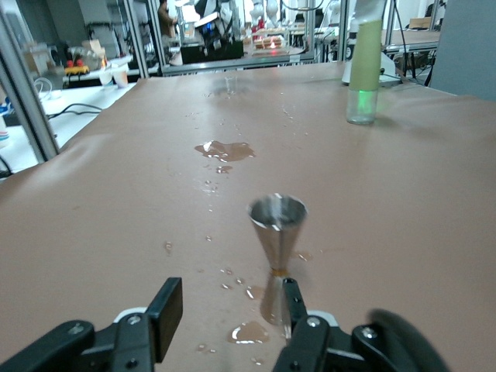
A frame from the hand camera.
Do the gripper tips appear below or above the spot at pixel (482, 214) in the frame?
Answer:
below
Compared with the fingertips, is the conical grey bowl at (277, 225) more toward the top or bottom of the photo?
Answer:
top
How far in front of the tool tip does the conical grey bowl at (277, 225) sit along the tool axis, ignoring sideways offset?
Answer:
14.7 cm
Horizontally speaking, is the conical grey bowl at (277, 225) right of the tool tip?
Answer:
yes
